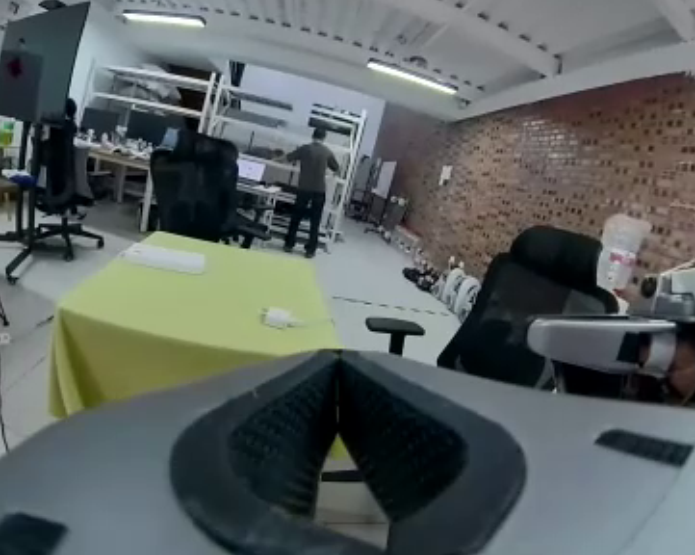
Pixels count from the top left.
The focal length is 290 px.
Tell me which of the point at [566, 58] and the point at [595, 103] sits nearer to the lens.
It looks like the point at [595, 103] is nearer.

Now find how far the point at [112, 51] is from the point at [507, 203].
Roughly 5.87 m.

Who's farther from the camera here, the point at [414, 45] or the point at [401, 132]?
The point at [401, 132] is further.

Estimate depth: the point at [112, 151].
The camera is 2.33 m from the point at [112, 151].

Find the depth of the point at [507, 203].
I'd estimate 2.87 m.

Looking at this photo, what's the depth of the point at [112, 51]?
It's about 2.72 m away.

